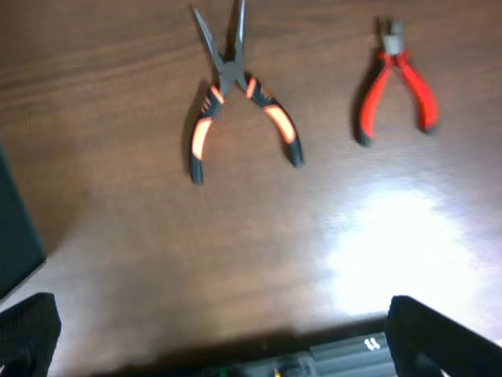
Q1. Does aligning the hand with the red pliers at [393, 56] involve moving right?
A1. yes

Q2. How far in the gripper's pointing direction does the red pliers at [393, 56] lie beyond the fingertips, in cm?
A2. 25.1

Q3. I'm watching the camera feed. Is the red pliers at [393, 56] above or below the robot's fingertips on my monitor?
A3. above

